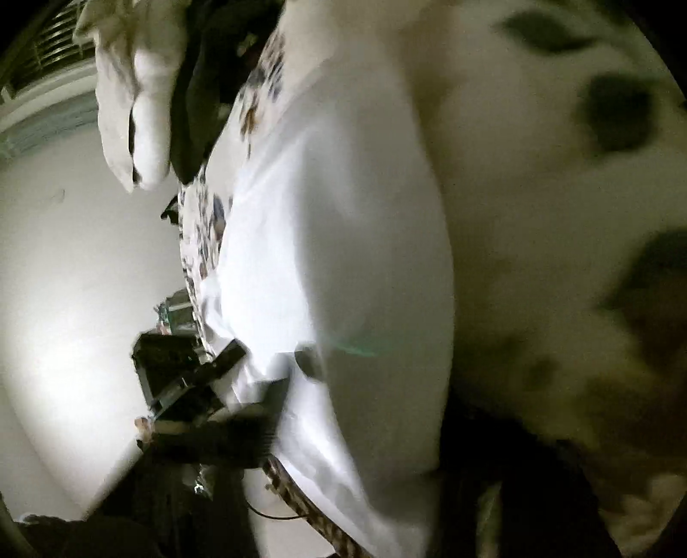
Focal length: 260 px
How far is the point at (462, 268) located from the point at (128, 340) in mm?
2467 mm or so.
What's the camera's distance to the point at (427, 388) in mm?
It's about 97 mm away.
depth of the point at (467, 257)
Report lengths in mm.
Roughly 93 mm.
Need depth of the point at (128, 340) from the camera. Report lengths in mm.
Depth: 1712 mm.
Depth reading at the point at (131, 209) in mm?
1559 mm.
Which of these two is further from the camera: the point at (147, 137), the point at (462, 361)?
The point at (147, 137), by depth.
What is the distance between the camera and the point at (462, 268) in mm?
I'd estimate 95 mm.
